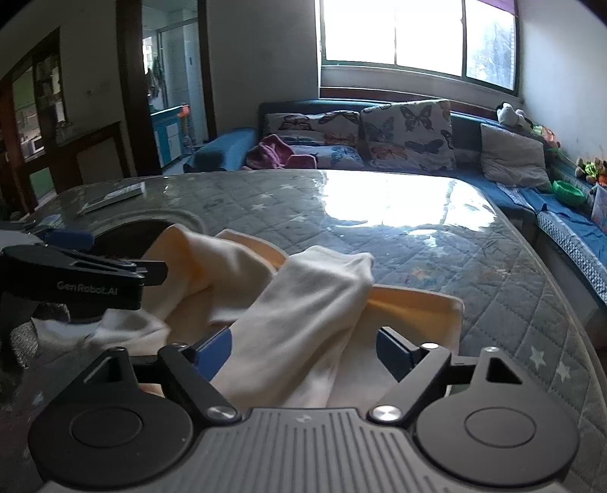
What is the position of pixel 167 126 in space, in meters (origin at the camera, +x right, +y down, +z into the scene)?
(-1.580, -1.583, 2.718)

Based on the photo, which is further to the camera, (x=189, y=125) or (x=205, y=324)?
(x=189, y=125)

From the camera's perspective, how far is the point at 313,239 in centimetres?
36.0

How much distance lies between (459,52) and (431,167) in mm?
1547

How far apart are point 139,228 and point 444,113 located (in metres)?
1.832

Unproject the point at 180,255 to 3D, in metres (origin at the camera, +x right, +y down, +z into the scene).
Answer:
(-0.106, -0.006, 0.228)

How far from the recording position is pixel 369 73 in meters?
2.031

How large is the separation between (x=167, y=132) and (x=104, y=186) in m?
2.707

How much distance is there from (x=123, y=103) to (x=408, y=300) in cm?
258.1

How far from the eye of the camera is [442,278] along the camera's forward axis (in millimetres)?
293

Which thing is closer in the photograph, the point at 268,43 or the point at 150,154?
the point at 268,43

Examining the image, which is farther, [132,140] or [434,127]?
[132,140]

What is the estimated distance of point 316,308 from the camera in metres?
0.210

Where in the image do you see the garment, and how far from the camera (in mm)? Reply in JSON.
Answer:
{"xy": [304, 303], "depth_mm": 215}

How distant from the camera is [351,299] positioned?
0.688 feet

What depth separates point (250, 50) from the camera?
1.531m

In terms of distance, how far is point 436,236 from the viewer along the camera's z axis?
36.3cm

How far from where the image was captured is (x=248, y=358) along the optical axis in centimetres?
17.4
